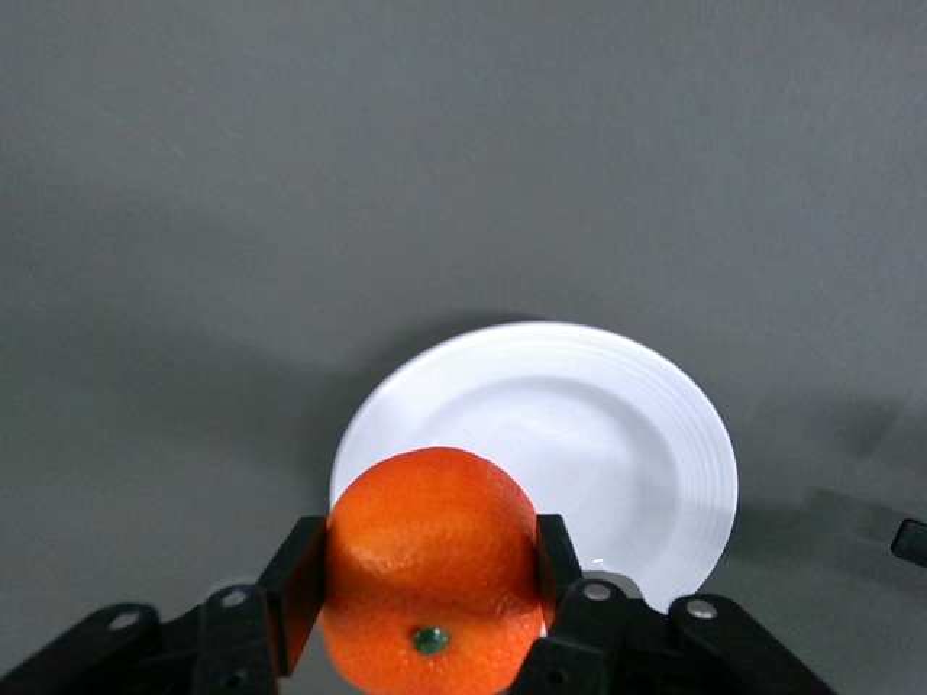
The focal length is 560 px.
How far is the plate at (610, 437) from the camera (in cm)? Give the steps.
Real size ≈ 21.4 cm
Edge pixels: (377, 388), (737, 504)
Apparent size = √((737 - 377)² + (504 - 388)²) = 378 px
Depth = focal length × real size / apparent size = 560 × 21.4 / 378 = 31.7 cm
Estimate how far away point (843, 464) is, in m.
0.341
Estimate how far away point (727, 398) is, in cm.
32.6
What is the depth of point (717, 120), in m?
0.275
